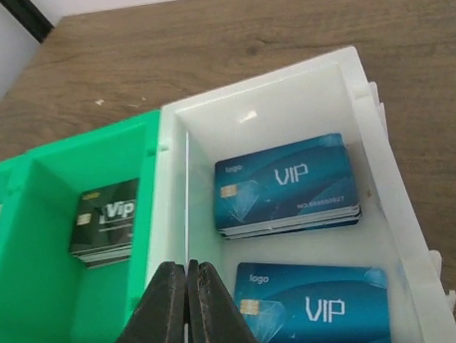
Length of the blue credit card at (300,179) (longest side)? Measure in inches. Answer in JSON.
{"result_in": 3.5}
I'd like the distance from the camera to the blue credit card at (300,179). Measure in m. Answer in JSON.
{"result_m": 0.245}
